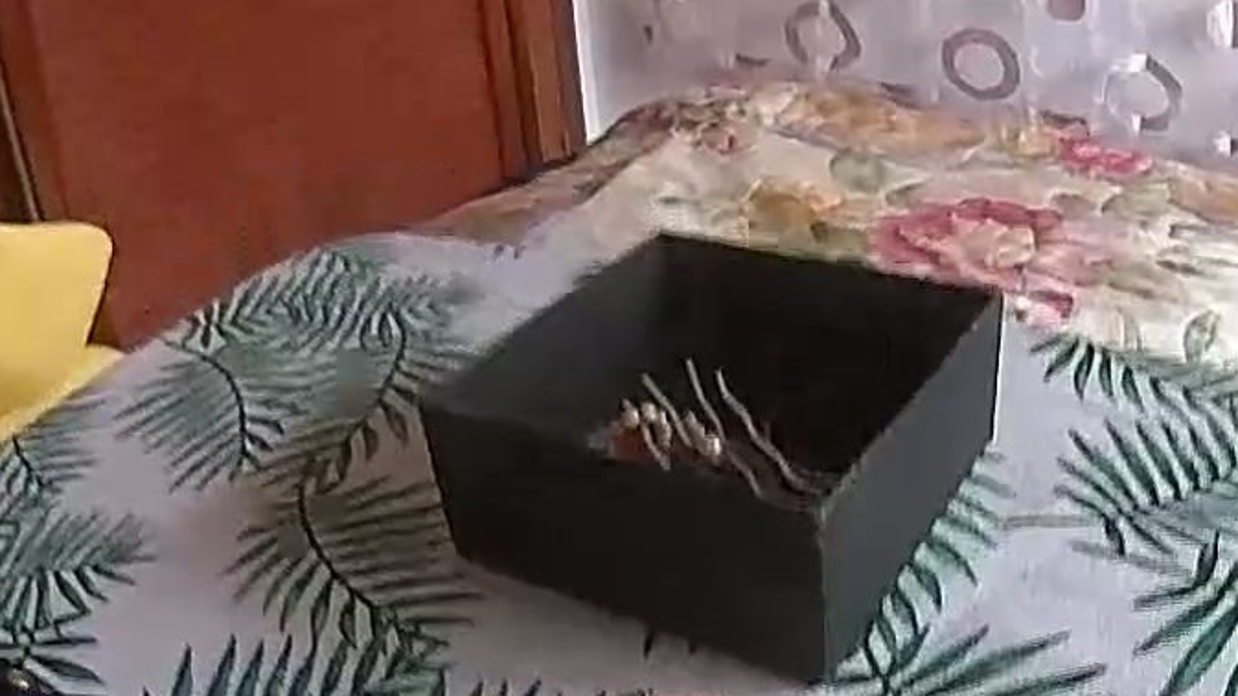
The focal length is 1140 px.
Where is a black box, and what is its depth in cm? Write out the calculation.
Pixel: (865, 380)
Edge pixels: (500, 343), (944, 506)
Span in pixels = sqrt((944 - 500)^2 + (506 - 343)^2) = 473 px
Real span ≈ 14.2 cm
Distance from the camera = focal length * real span / span in pixels = 1140 * 14.2 / 473 = 34.2 cm
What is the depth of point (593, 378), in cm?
37.5
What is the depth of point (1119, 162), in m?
1.366
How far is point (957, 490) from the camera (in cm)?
35.5
